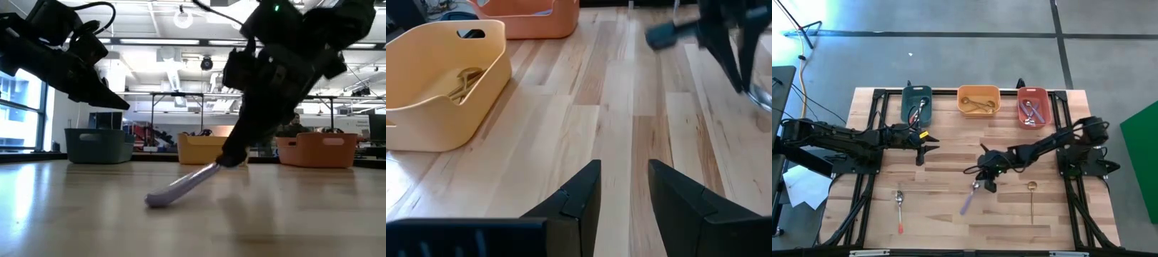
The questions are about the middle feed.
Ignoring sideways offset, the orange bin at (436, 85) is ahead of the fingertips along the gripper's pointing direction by 27 centimeters.
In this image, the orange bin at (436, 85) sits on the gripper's left.
